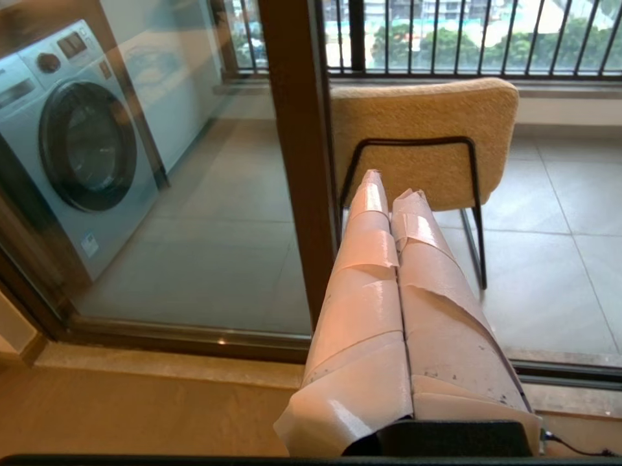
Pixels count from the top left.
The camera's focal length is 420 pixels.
Guess how far point (283, 353) is from the lens. (Unit: mm)
Answer: Roughly 1285 millimetres.
Checking: how far is point (439, 54) from my camera right now? (Unit: mm)
Answer: About 2187 millimetres from the camera.
What's the distance to point (588, 253) from the camera position? (Unit: mm)
Answer: Roughly 1558 millimetres.
From the camera, how far is point (350, 115)? (Unit: mm)
Answer: Roughly 1071 millimetres from the viewpoint.
